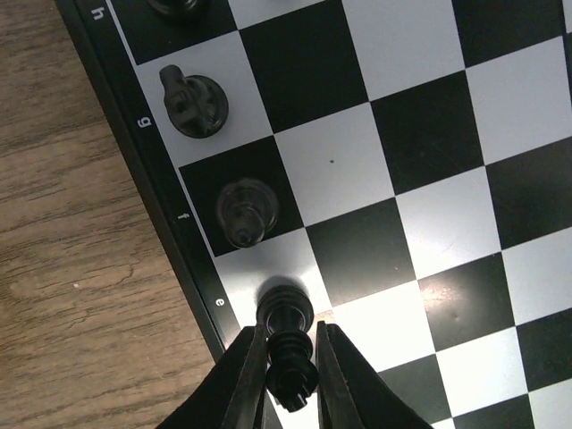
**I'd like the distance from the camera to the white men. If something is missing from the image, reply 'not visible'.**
not visible

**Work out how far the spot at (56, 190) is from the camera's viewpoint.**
From the look of it, the spot at (56, 190) is 0.12 m from the camera.

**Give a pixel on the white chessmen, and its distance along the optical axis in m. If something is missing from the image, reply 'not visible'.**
not visible

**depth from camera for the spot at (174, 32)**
The camera sees the spot at (174, 32) at a depth of 0.10 m.

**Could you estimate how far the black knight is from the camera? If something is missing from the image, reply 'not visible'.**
The scene depth at the black knight is 0.08 m.

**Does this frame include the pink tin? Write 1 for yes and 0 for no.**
0

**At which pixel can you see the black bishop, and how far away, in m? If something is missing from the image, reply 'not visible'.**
(246, 214), 0.08 m

